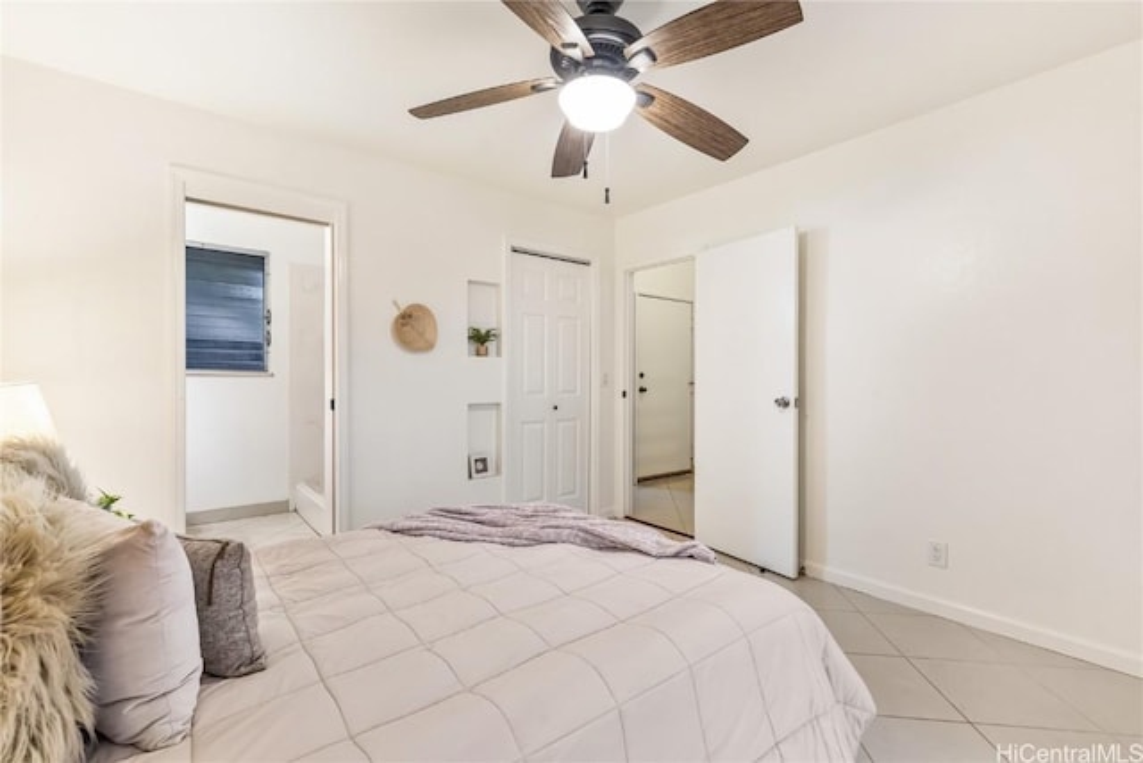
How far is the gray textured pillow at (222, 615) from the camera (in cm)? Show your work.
Opposite edges: (213, 537), (239, 677)
True span ≈ 28.4 cm
Span in pixels = √((239 − 213)² + (677 − 537)²) = 142 px
Focal length ≈ 520 px
Distance = focal length × true span / span in pixels = 520 × 28.4 / 142 = 104.0 cm
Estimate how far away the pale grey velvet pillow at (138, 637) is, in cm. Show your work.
Opposite edges: (149, 523), (170, 745)
True span ≈ 36.4 cm
Span in pixels = √((170 − 149)² + (745 − 523)²) = 223 px
Distance = focal length × true span / span in pixels = 520 × 36.4 / 223 = 84.9 cm
